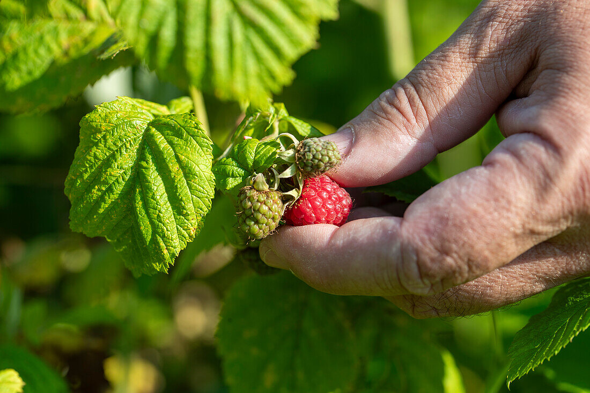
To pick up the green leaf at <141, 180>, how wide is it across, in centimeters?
4.3cm.

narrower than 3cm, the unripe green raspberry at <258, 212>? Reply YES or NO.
YES.

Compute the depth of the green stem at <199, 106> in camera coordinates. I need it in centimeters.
25.3cm.

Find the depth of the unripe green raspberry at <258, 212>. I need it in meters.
0.196m.

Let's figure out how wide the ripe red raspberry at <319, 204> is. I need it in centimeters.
1.5cm.

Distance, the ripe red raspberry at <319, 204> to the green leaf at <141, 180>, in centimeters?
5.3cm.

